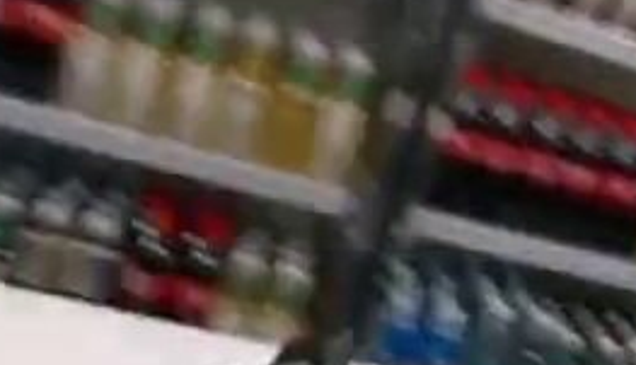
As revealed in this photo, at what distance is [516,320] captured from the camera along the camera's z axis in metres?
1.351

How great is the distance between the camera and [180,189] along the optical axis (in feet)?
4.527

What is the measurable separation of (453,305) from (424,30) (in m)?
0.490

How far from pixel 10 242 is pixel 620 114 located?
97.4cm

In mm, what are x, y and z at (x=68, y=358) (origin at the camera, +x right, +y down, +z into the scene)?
(-130, 95, 467)

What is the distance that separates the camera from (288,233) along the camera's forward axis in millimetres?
1444

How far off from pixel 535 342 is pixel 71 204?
767mm

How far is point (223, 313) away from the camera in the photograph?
4.223 feet

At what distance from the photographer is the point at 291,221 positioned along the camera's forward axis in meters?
1.457

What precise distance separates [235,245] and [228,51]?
1.007 feet

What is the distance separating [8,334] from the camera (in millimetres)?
476

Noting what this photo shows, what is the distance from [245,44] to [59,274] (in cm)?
43.1

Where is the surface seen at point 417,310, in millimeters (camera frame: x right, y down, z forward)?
(167, 211, 1322)

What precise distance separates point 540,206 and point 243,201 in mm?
515

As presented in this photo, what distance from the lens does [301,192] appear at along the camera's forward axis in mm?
1225

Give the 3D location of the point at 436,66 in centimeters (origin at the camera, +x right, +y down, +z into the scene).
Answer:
(16.8, -16.3, 110.5)

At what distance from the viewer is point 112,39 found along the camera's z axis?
119.9cm

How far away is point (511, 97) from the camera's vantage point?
4.115 ft
